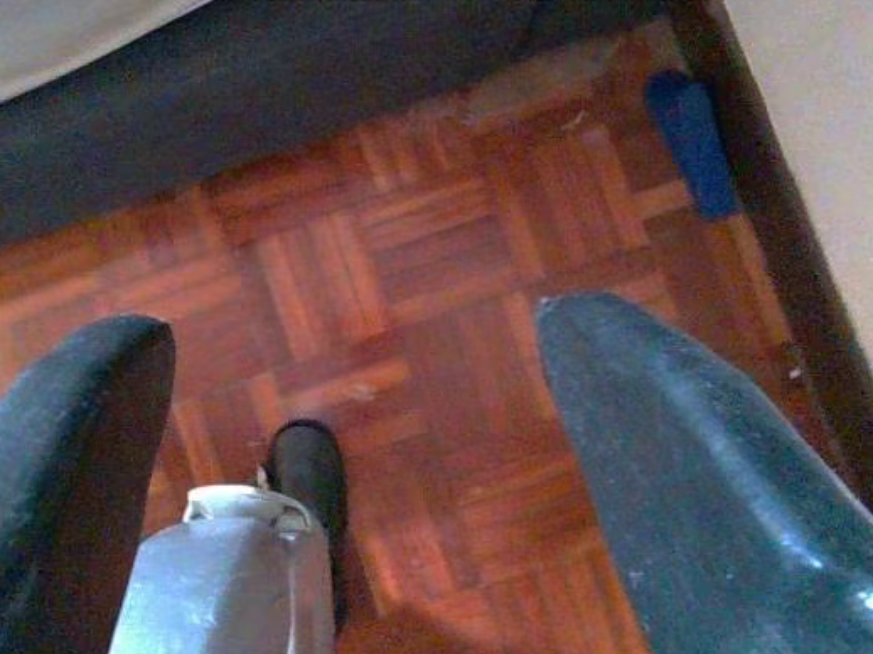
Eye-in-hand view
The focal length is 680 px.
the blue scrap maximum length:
155mm
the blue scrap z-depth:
661mm
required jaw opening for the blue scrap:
48mm
